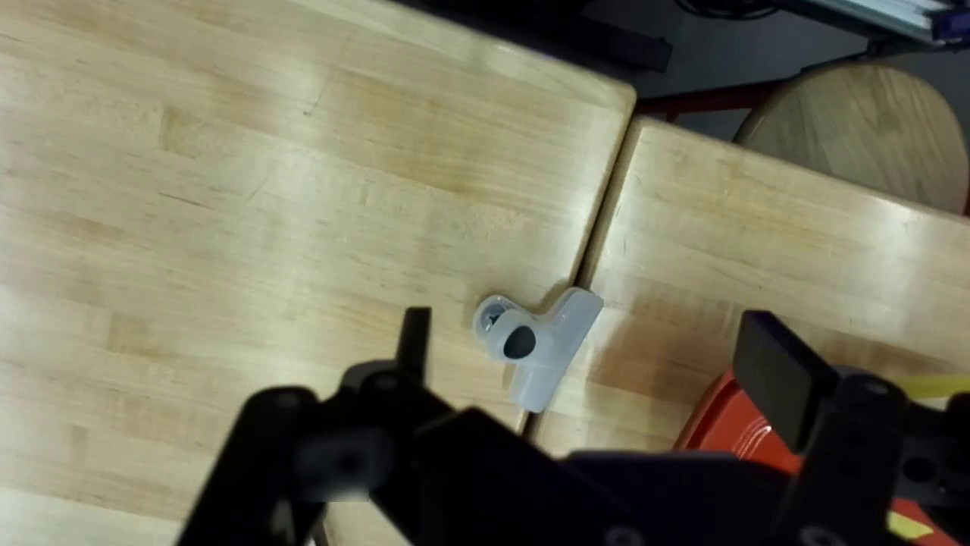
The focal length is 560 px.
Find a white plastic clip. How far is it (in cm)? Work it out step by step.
Pixel: (557, 348)
Edges: (477, 307), (572, 359)
Span in pixels = sqrt((572 - 477)^2 + (359 - 307)^2) = 108 px
Real span: about 6.9 cm
Depth = focal length * real span / span in pixels = 560 * 6.9 / 108 = 35.8 cm
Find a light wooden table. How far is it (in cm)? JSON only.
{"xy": [227, 227], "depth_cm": 34.9}
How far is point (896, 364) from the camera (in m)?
0.40
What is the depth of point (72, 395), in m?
0.36
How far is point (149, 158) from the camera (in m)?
0.34
